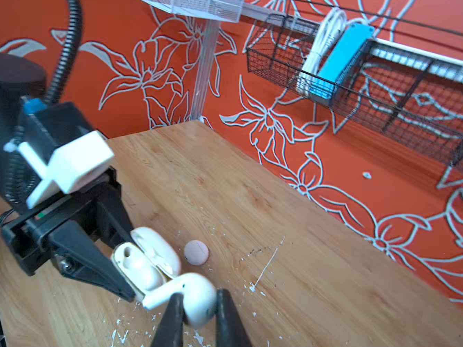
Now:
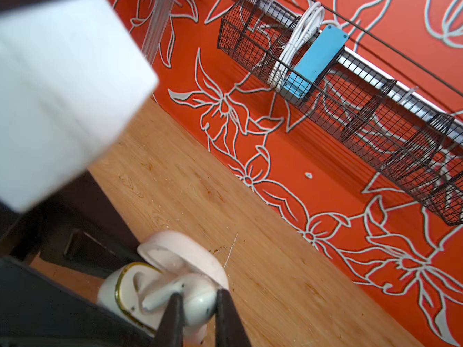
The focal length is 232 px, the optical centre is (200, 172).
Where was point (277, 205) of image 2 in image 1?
[337, 211]
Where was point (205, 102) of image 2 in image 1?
[251, 119]
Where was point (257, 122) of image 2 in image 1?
[303, 129]
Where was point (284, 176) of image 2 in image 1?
[340, 179]
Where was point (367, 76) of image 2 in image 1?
[408, 61]
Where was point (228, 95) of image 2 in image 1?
[271, 109]
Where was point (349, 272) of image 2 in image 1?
[442, 286]
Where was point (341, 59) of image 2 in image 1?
[375, 51]
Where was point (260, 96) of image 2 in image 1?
[301, 104]
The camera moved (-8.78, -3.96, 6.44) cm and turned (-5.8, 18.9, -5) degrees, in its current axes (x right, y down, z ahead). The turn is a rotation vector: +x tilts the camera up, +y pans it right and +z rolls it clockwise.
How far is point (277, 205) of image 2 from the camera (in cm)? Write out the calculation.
Same point in image 1: (337, 211)
Lens distortion: small
Without the rotation = (337, 211) rotated by (5.8, -18.9, 5) degrees = (245, 191)
Parallax in x = 245 − 277 = -32 px
Pixels from centre = 245 − 200 = 45 px
Depth = (focal length × move right − pixels from centre × move ahead) ÷ parallax = (232 × (-8.78) − 45 × 6.44) ÷ (-32) = (-2036.96 − 289.8) ÷ (-32) = -2326.76 ÷ (-32) = 72.7 cm
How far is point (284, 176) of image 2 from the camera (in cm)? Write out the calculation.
Same point in image 1: (340, 179)
Lens distortion: small
Without the rotation = (340, 179) rotated by (5.8, -18.9, 5) degrees = (250, 163)
Parallax in x = 250 − 284 = -34 px
Pixels from centre = 250 − 200 = 50 px
Depth = (focal length × move right − pixels from centre × move ahead) ÷ parallax = (232 × (-8.78) − 50 × 6.44) ÷ (-34) = (-2036.96 − 322) ÷ (-34) = -2358.96 ÷ (-34) = 69.4 cm
